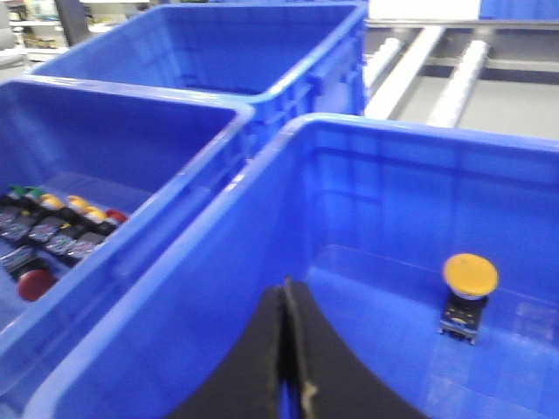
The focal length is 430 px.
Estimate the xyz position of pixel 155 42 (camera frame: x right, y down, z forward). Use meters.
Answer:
(-0.227, -0.295, 0.813)

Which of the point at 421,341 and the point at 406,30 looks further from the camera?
the point at 406,30

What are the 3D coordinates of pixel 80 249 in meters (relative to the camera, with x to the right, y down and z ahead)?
(-0.231, 0.059, 0.511)

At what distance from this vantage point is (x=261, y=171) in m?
0.343

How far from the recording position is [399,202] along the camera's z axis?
400mm

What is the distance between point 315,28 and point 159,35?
31.8cm

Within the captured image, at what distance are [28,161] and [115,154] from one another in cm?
17.0

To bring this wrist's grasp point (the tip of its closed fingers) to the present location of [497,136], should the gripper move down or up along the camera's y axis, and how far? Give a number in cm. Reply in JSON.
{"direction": "up", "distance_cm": 7.9}

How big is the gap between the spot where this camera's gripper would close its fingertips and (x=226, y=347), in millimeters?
248

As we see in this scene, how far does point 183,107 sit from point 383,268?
27.1cm

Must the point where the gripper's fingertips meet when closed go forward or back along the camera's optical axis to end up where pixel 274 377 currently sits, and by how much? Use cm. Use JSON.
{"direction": "back", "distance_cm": 4.4}

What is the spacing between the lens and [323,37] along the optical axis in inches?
26.94

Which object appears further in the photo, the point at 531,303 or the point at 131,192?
the point at 131,192

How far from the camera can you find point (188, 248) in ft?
0.934

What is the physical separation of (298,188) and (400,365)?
17.7 centimetres

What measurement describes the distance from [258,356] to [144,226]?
0.829ft

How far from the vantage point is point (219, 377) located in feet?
0.239

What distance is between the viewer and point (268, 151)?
36.1cm

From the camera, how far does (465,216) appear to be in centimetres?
37.4

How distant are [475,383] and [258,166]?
0.811 feet

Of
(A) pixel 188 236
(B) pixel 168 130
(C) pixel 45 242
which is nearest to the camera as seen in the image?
(A) pixel 188 236

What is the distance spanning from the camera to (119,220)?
1.772 feet

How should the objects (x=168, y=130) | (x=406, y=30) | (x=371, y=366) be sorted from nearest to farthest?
(x=371, y=366) < (x=168, y=130) < (x=406, y=30)

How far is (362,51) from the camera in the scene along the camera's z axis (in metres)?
0.636

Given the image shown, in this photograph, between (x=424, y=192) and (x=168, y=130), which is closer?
(x=424, y=192)

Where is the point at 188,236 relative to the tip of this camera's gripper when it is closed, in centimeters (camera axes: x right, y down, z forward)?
(-6.3, -0.7, 17.7)

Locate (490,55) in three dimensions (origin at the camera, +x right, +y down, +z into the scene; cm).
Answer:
(44.6, -30.1, 90.7)
